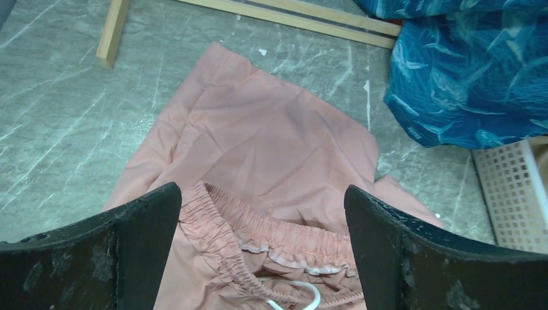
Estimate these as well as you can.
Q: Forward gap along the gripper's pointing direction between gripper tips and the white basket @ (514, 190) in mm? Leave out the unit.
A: 128
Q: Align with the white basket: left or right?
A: right
